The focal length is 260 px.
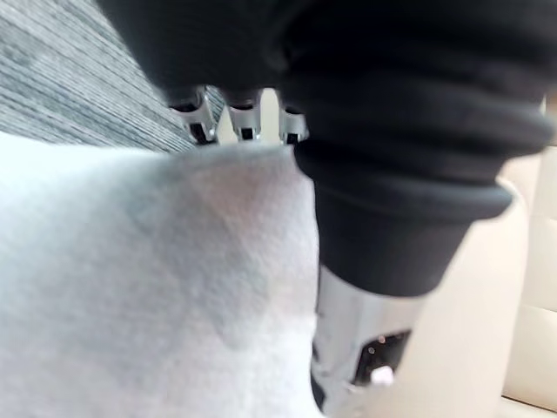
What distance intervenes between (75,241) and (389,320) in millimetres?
129

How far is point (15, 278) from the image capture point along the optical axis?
111mm

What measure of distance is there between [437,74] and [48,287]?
0.15 metres

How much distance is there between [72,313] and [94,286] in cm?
1.2

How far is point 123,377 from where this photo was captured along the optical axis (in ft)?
0.33

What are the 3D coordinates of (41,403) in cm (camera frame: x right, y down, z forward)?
(-8.7, 6.7, 9.2)

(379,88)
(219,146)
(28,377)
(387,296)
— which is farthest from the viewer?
(219,146)

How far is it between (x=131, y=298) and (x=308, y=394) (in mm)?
85

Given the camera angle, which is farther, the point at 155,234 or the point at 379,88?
the point at 155,234

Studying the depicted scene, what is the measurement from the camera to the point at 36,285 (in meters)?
0.11

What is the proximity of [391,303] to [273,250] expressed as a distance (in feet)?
0.27

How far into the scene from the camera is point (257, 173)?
143mm

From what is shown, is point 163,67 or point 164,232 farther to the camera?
point 164,232

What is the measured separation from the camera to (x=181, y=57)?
0.07 meters

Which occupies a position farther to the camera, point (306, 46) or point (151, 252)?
point (151, 252)

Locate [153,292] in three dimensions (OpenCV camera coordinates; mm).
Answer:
(-53, 30, 106)

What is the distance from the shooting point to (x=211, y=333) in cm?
10.8

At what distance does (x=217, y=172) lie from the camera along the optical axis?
0.14 metres

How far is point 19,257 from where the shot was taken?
11.2cm

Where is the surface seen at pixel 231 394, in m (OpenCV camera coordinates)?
(-0.022, 0.071, 0.105)

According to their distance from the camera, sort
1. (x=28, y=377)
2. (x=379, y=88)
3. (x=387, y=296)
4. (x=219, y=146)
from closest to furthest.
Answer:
1. (x=379, y=88)
2. (x=387, y=296)
3. (x=28, y=377)
4. (x=219, y=146)

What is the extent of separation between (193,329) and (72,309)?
0.05 meters

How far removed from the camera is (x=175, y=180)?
13.2 cm
